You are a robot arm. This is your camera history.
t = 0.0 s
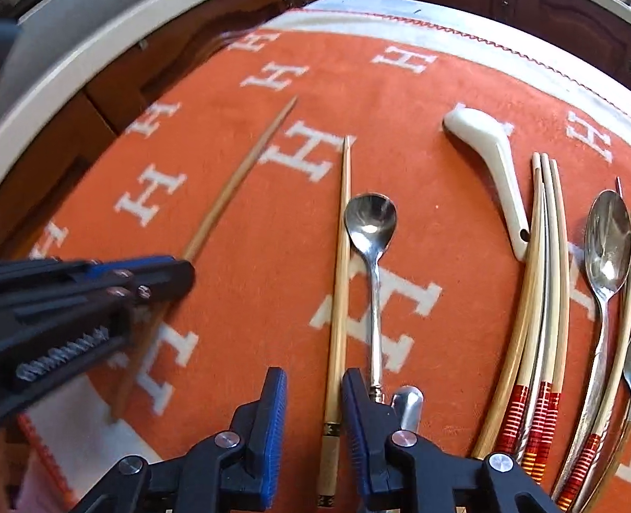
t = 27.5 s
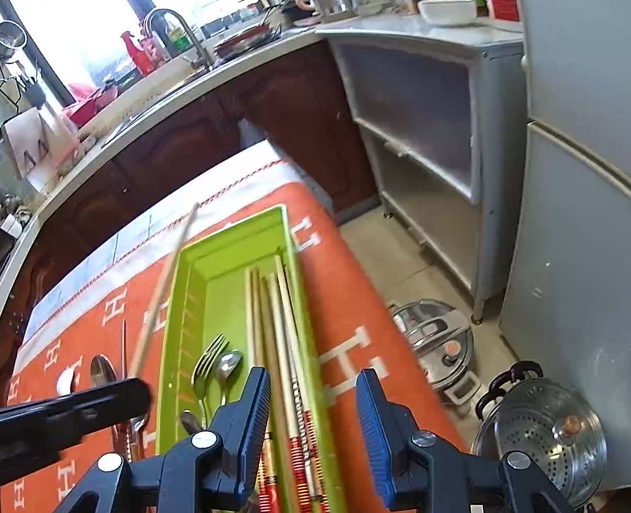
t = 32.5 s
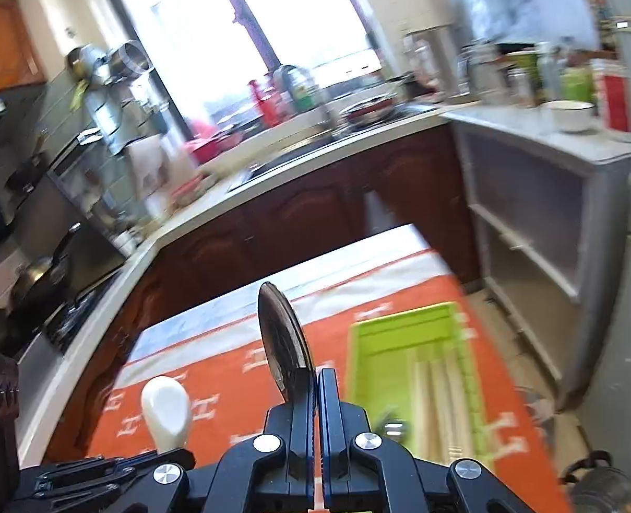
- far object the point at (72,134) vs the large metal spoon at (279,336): The point at (72,134)
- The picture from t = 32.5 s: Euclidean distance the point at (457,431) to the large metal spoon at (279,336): 8.6 inches
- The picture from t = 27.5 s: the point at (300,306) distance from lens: 8.3 inches
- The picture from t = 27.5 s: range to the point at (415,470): 2.5 inches
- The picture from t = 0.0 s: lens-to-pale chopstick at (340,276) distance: 5.8 inches
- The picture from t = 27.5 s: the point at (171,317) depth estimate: 9.9 inches
